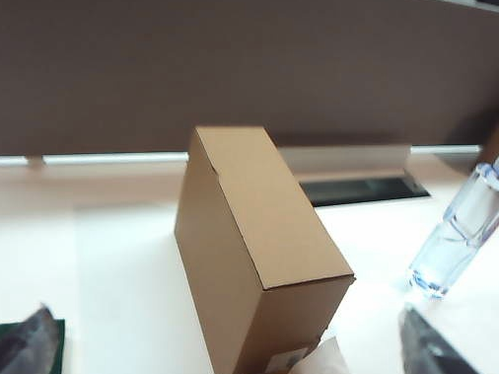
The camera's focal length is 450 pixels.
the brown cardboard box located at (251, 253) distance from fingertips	11.7 inches
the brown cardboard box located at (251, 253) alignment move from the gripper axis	left: 0.4 inches, down: 7.5 inches
